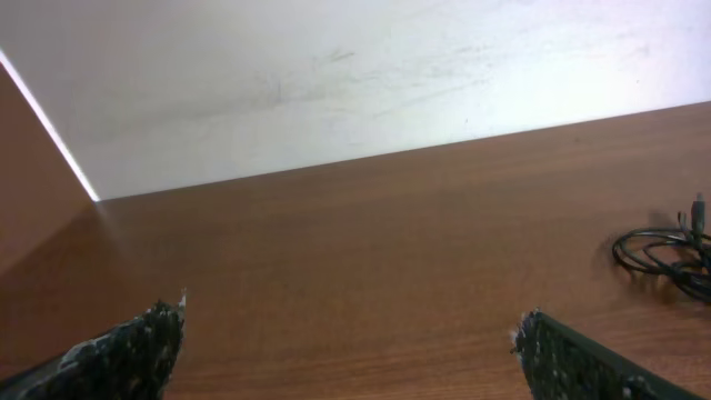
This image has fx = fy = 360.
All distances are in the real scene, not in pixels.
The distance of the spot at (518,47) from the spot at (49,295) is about 721 mm.
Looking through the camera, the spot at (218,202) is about 581 mm away.
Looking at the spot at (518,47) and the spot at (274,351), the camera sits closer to the spot at (274,351).
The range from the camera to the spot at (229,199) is 586 mm.
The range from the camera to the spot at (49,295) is 440 mm.
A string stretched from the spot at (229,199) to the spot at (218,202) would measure 18 mm.
